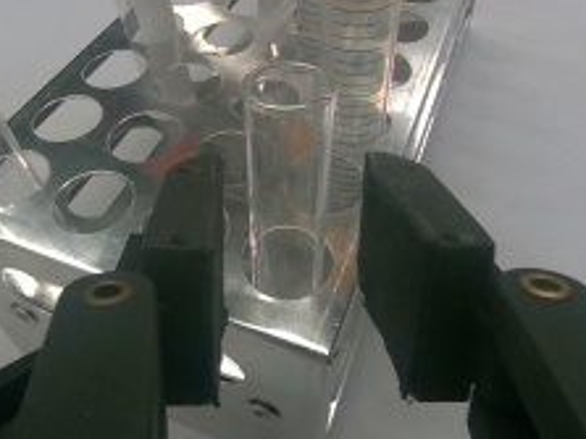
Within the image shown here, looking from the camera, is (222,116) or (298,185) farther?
(222,116)

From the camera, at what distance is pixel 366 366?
0.183m

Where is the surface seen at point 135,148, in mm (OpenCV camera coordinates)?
(-40, -18, 140)

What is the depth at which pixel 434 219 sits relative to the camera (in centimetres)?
8.3

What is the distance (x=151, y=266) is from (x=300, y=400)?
0.201 ft

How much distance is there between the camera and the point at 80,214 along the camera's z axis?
0.126 meters

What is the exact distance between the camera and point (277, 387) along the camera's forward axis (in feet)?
0.406

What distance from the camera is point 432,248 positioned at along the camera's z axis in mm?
77

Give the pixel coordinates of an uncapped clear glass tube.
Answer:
(290, 156)

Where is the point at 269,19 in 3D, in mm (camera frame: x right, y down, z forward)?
(-8, -62, 175)

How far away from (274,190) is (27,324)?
0.347ft

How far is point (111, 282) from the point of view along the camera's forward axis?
0.237 feet

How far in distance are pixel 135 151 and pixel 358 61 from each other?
0.059 metres

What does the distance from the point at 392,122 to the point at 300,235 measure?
0.061 meters

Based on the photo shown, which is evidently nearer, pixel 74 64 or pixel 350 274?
pixel 350 274

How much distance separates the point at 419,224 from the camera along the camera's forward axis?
3.21 inches

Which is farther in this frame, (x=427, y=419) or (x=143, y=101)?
(x=427, y=419)

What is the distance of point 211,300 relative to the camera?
0.254 ft
